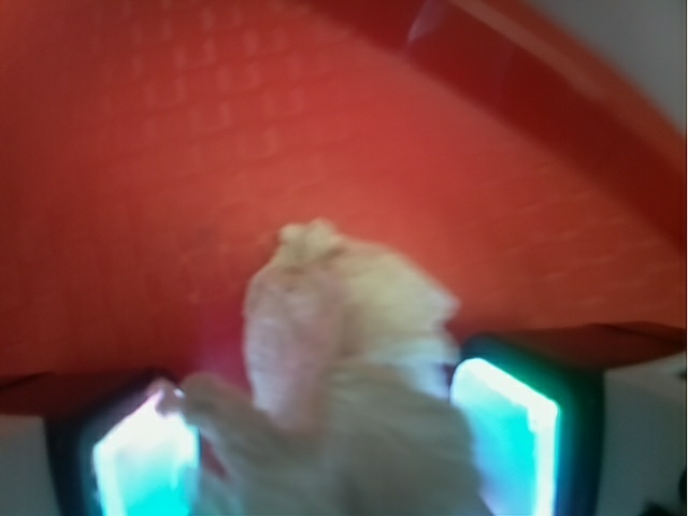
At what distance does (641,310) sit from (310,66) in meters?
0.106

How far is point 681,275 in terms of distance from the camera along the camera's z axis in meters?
0.090

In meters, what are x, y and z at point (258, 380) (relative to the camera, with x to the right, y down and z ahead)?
(-0.013, 0.023, 0.069)

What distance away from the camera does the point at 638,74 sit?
0.091 metres

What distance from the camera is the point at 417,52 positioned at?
8.5cm

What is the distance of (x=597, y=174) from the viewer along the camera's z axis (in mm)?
88

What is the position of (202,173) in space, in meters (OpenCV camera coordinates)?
(-0.027, -0.020, 0.078)

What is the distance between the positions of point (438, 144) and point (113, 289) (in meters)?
0.080

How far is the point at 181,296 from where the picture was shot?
7.5 centimetres

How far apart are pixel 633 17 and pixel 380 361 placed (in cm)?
13.0

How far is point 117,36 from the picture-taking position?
3.05 inches

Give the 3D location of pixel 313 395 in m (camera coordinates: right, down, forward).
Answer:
(-0.003, 0.026, 0.069)

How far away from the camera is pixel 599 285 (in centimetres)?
8.6

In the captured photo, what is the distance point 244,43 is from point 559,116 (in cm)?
7.8

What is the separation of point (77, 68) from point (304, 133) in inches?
2.15

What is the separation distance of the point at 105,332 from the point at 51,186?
3.4 cm

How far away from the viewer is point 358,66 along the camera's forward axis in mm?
83

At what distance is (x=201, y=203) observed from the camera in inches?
3.05
